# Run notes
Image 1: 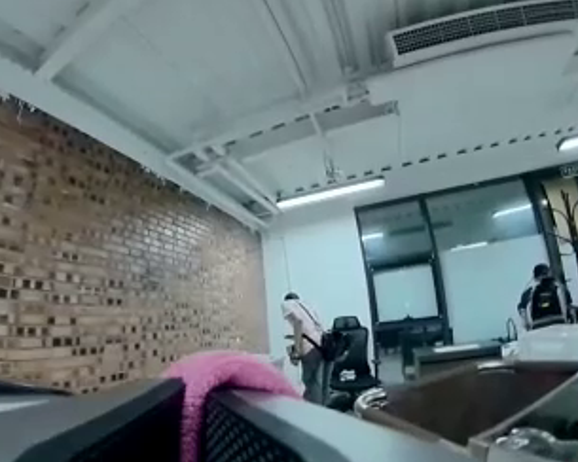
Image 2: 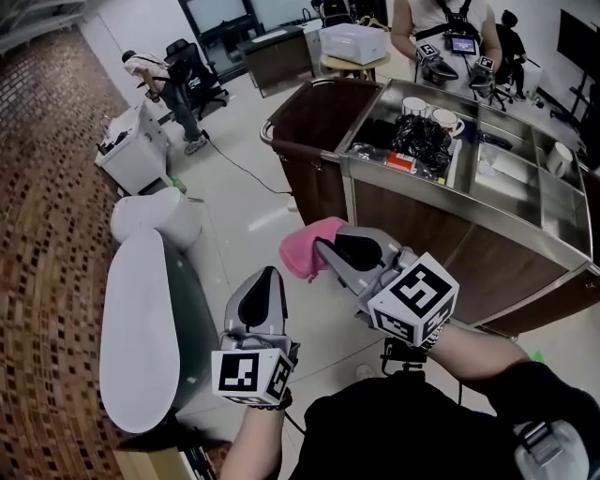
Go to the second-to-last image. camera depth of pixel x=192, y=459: 8.2 centimeters
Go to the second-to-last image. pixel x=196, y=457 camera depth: 8.3 centimeters
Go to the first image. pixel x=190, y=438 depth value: 8.4 centimeters
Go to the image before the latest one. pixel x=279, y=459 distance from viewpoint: 6.7 centimeters
